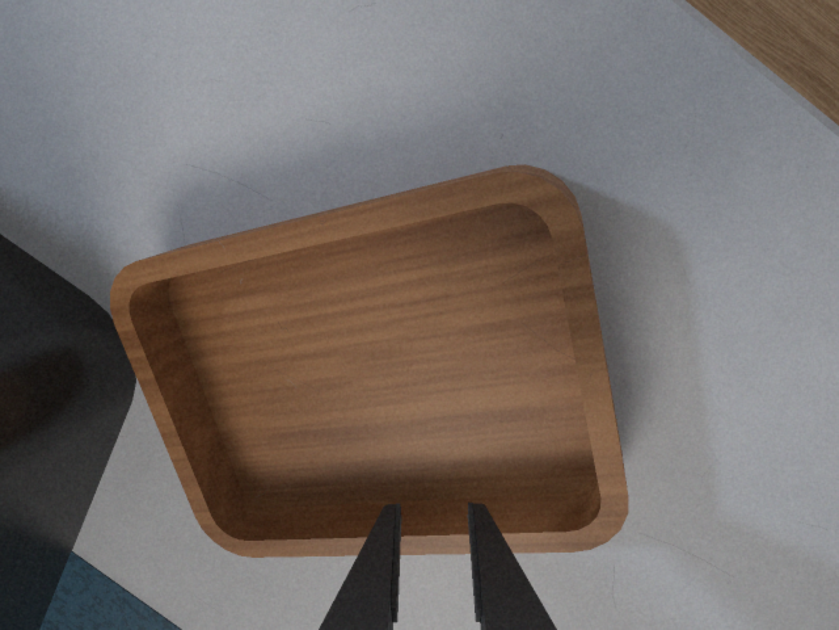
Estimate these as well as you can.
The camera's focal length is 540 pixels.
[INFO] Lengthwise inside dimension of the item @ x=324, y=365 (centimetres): 11.9
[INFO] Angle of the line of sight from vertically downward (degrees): 24
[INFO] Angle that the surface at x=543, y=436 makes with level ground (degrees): 0
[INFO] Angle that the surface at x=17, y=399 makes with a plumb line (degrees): 0
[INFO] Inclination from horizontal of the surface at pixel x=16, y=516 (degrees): 90
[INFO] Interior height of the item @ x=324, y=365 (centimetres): 1.6
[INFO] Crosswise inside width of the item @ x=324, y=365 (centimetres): 8.6
